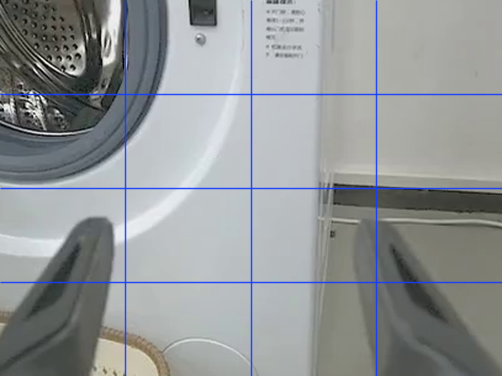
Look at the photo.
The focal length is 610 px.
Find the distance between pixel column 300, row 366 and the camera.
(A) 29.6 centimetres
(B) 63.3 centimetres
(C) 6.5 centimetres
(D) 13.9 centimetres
B
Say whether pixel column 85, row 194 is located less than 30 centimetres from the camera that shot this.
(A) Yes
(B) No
B
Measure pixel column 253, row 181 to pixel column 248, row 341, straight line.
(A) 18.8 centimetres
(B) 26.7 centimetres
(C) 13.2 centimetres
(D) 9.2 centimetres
A
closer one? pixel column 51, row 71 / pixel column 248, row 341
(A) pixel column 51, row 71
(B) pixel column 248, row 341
B
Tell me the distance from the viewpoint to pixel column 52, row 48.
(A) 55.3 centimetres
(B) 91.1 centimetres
B
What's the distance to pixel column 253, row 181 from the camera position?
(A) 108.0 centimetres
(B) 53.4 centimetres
B
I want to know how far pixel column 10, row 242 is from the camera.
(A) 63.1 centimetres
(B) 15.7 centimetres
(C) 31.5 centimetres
A
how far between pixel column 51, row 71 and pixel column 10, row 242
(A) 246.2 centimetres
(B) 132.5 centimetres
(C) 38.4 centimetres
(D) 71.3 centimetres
C
